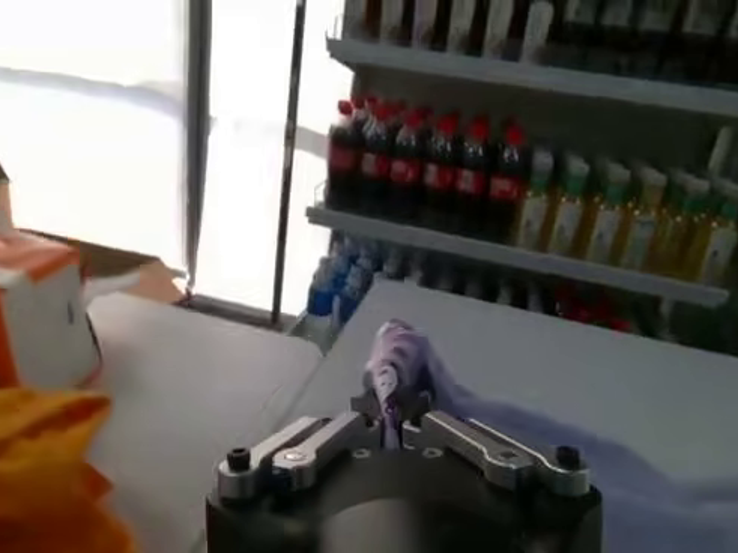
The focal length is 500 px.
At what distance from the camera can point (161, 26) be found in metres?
1.759

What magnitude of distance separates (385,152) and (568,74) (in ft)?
1.260

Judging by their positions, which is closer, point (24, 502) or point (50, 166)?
point (24, 502)

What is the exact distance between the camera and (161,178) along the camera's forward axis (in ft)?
6.388

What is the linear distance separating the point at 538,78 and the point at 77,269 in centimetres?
91.9

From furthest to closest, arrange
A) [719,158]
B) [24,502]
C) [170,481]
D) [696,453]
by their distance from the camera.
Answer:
[719,158] → [696,453] → [170,481] → [24,502]

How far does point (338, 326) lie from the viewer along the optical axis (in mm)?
1199

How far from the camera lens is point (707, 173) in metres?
1.079

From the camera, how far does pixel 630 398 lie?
426mm

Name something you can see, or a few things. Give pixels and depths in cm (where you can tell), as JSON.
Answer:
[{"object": "T-shirt", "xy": [402, 362]}, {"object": "table", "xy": [597, 391], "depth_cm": 42.9}]

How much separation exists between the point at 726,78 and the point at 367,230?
2.453 ft

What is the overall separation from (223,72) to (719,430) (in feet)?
5.915

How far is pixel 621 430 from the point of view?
38.3 cm

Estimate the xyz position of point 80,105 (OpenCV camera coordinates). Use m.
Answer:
(-1.137, -0.671, 1.920)

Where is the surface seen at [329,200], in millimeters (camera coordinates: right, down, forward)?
(-91, -174, 1147)

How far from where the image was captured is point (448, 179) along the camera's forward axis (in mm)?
1061

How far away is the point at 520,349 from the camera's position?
481 mm

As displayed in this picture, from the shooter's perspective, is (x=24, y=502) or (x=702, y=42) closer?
(x=24, y=502)
